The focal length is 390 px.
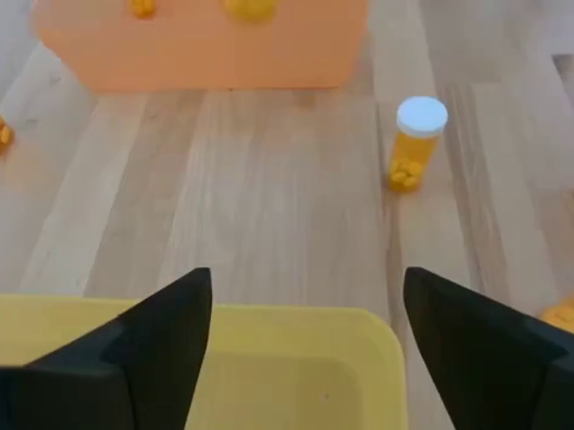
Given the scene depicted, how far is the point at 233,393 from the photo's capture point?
0.664 feet

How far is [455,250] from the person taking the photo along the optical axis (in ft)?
0.773

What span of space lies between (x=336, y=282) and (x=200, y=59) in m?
0.196

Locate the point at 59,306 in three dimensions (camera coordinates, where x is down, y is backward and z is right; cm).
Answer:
(4.0, -16.7, -10.0)

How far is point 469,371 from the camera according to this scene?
78 mm

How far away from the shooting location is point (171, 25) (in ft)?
0.882

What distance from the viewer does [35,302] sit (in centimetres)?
16.7

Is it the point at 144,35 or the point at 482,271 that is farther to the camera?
the point at 144,35

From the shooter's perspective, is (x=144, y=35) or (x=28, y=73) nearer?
(x=144, y=35)

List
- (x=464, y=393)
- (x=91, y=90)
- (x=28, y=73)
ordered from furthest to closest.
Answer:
(x=28, y=73), (x=91, y=90), (x=464, y=393)

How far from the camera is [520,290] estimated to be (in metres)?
0.221

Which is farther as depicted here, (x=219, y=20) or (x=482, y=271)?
(x=219, y=20)

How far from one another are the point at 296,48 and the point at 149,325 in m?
0.256

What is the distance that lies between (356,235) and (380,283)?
0.034 metres

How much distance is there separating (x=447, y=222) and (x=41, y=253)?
0.268 meters

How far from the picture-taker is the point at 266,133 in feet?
0.968

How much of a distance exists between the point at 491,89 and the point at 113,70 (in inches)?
11.74

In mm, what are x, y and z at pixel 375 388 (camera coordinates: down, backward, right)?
(89, -199, 45)

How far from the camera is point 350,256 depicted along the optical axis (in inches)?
9.39

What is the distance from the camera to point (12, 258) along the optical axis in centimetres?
25.5

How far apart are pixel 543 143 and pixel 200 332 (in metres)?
0.278

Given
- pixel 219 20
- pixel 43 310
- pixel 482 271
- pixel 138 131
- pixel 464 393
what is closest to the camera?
pixel 464 393

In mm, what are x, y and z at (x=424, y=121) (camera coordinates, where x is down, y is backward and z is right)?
(-50, -209, 73)
